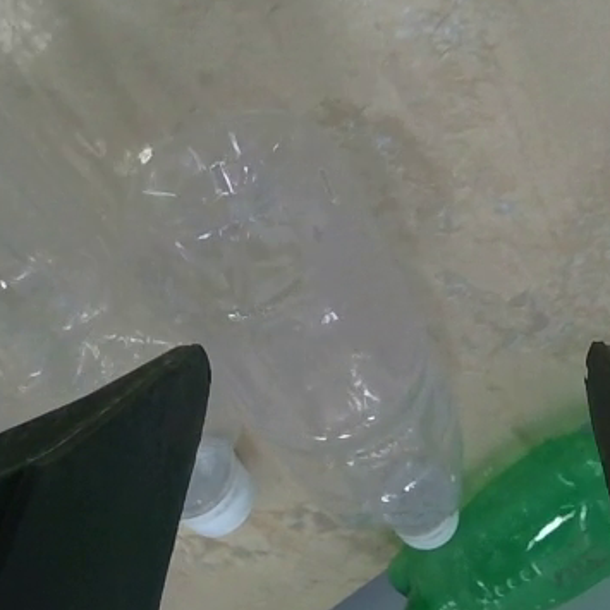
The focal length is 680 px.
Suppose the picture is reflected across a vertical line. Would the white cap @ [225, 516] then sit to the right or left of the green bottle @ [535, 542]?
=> right
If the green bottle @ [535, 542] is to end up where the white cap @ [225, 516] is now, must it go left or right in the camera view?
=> left
